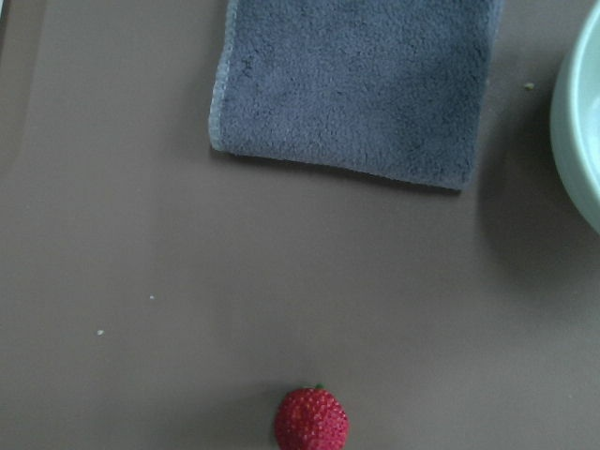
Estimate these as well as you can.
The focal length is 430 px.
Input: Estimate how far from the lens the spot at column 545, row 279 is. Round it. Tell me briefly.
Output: That's 20 cm.
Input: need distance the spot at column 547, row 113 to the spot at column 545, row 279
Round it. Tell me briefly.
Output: 8 cm or so.
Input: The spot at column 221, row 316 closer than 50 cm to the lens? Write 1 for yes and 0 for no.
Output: 1
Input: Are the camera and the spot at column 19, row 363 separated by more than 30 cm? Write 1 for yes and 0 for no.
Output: 0
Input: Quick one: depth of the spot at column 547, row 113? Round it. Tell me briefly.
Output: Approximately 20 cm.
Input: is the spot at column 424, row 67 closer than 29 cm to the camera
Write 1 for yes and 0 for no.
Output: 1
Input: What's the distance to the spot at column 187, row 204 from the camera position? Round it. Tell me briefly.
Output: The spot at column 187, row 204 sits about 22 cm away.
